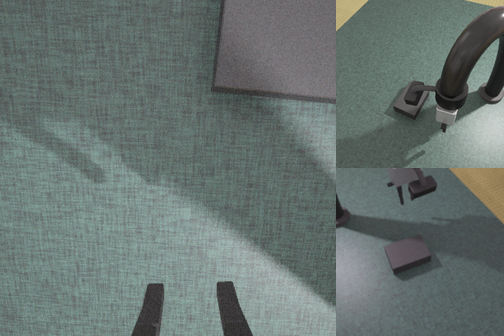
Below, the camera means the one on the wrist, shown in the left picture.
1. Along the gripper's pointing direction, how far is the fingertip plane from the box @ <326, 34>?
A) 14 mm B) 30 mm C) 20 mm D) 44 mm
B)
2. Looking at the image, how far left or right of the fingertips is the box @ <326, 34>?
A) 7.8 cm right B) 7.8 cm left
A)
